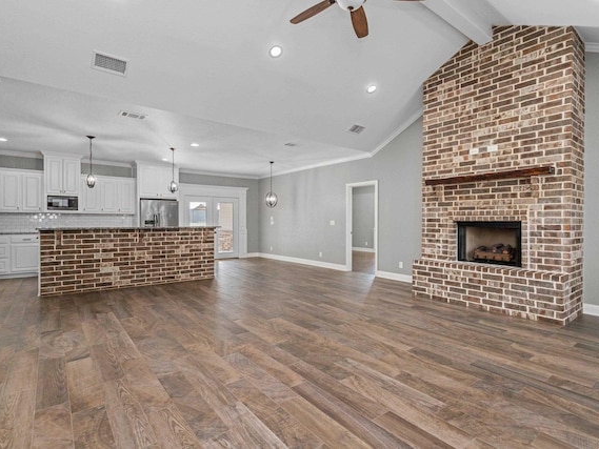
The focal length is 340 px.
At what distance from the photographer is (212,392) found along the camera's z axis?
2.13 m

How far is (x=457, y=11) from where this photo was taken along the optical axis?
3482 millimetres

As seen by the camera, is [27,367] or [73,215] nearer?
[27,367]

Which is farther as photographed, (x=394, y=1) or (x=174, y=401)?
(x=394, y=1)

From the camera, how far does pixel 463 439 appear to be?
1.69 m

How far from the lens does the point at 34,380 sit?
7.56ft

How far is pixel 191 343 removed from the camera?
2994 mm

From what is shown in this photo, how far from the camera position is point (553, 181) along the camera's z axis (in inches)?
147

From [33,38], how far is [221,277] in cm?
457

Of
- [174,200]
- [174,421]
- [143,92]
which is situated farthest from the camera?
[174,200]

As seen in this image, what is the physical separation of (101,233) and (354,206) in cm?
910

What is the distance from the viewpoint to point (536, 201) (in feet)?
12.7

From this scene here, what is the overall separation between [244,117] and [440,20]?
2686mm

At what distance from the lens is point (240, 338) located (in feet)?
10.2

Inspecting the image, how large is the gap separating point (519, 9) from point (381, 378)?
3.98m

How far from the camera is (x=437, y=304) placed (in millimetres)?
4427

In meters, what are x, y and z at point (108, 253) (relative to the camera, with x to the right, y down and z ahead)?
(-3.06, 0.47, 5.40)

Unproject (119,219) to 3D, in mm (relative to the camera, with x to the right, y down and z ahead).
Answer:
(-4393, -128, 8202)

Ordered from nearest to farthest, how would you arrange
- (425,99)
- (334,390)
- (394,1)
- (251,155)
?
(334,390) < (394,1) < (425,99) < (251,155)

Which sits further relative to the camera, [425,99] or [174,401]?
[425,99]

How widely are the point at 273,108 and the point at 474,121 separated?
270 centimetres

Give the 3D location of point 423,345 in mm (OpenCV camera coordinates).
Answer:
(1090, 1063, 2946)

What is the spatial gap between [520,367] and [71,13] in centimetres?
463
